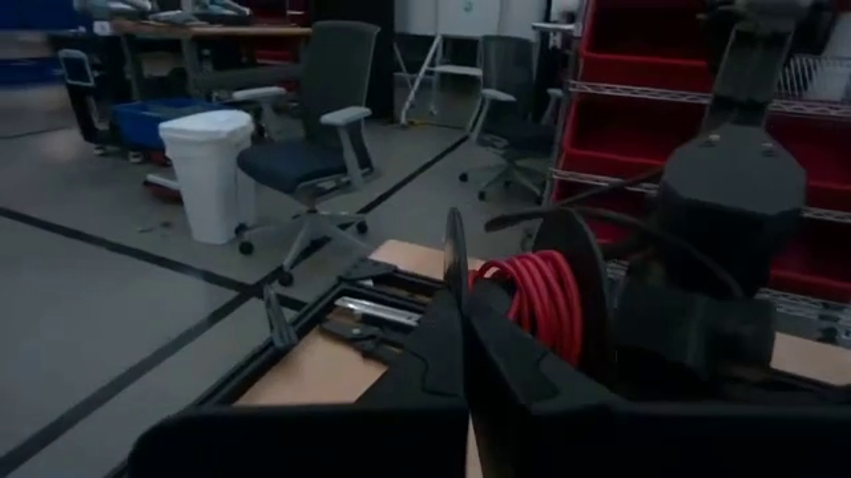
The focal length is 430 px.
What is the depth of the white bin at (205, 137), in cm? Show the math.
Physical size ≈ 59.0 cm
Edges: (202, 113), (233, 228)
Size in pixels = √((233 − 202)² + (228 − 113)²) = 119 px
Distance = focal length × physical size ÷ size in pixels = 430 × 59.0 ÷ 119 = 213.2 cm
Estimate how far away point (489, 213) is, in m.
2.78
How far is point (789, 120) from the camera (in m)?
1.50
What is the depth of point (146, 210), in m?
2.57
